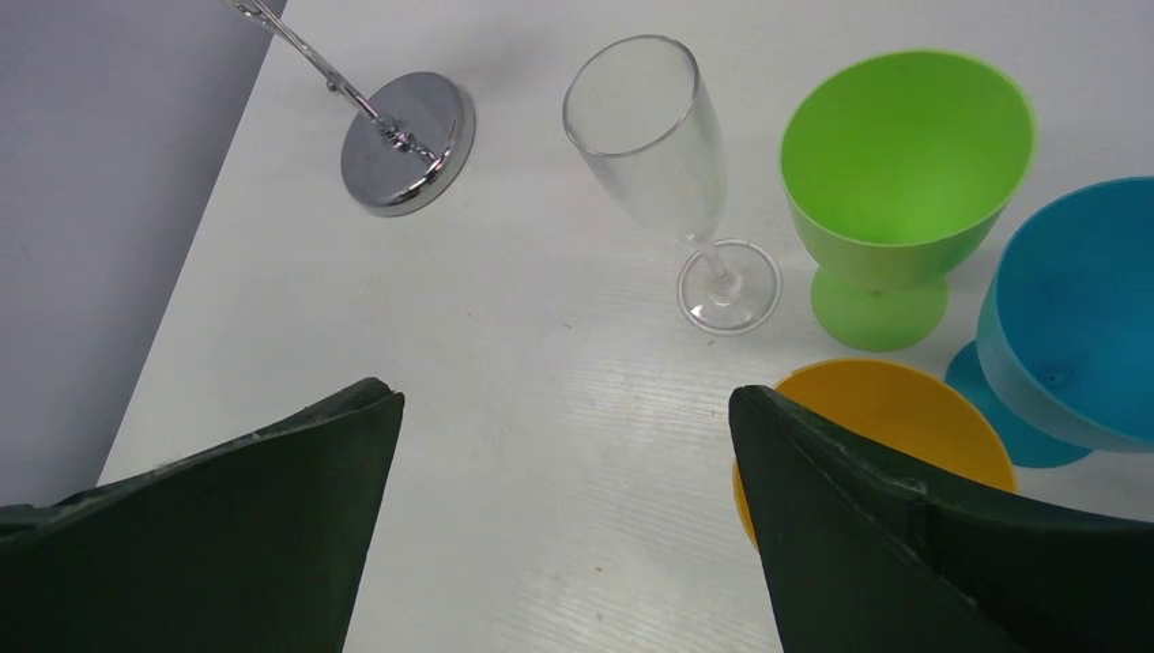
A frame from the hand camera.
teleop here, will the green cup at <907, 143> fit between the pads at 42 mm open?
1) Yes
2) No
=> 2
